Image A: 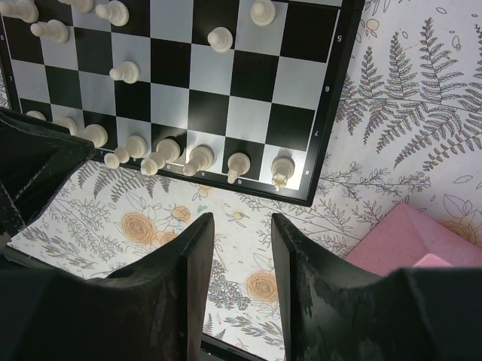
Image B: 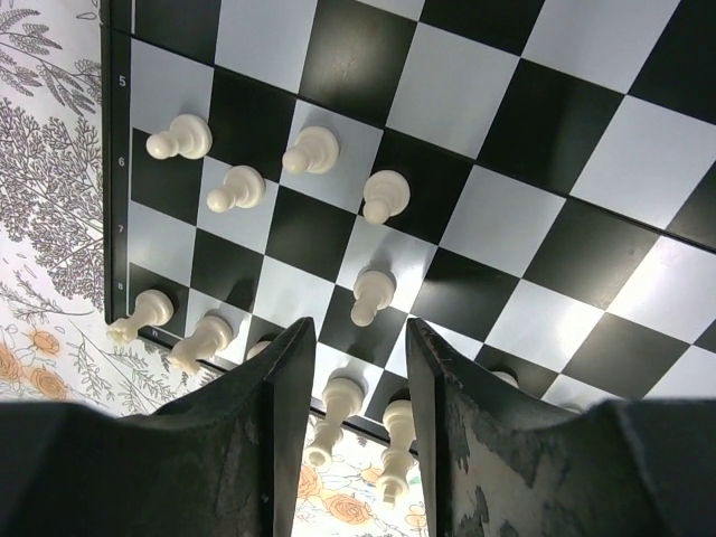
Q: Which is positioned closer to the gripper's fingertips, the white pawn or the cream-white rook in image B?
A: the cream-white rook
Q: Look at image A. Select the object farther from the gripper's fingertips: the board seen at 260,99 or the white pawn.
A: the white pawn
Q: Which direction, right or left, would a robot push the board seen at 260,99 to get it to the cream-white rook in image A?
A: left
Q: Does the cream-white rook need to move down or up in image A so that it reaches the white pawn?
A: up
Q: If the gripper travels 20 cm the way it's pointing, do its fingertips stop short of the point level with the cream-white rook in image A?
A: no
